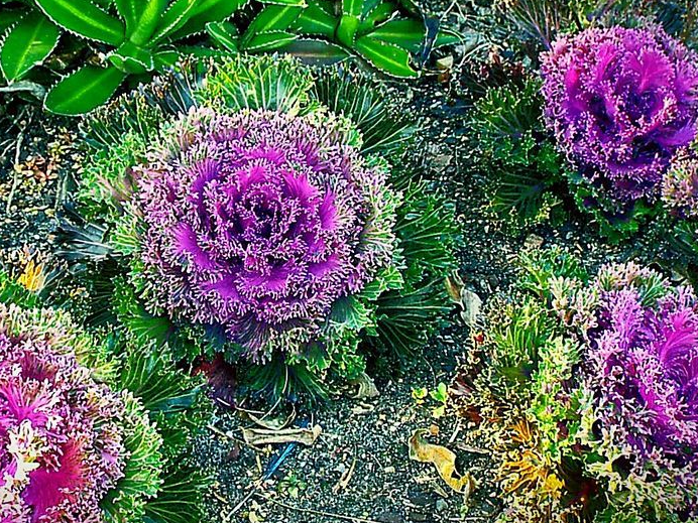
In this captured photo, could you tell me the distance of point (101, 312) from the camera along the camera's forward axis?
4.78ft

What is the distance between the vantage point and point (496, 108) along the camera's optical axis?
5.66ft

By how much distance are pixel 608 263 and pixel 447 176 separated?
326mm

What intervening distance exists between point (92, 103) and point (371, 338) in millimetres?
657

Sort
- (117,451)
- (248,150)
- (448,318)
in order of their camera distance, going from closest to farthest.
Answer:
(117,451) → (248,150) → (448,318)

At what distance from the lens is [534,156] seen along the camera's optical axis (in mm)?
1717

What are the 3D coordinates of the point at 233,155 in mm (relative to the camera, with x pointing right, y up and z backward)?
(-166, 152, -1399)

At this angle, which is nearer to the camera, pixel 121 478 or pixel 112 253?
pixel 121 478

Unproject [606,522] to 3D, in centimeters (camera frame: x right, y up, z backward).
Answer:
(33, -33, -128)

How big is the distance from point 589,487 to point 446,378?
340mm

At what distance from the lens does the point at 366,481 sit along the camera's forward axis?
4.94 ft

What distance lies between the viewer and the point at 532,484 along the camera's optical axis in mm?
1366

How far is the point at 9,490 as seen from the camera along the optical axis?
1075 mm

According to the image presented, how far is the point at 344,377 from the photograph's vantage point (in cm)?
157

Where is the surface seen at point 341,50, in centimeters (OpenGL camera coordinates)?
(-1, 40, -187)

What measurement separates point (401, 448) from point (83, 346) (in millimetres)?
555

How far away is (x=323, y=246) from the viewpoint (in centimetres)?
137

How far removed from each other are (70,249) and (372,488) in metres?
0.58

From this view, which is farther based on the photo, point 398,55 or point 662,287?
point 398,55

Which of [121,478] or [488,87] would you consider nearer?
[121,478]

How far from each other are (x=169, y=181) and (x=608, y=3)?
2.86ft

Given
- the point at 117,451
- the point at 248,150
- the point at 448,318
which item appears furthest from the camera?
the point at 448,318

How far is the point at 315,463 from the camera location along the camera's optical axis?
4.98 ft
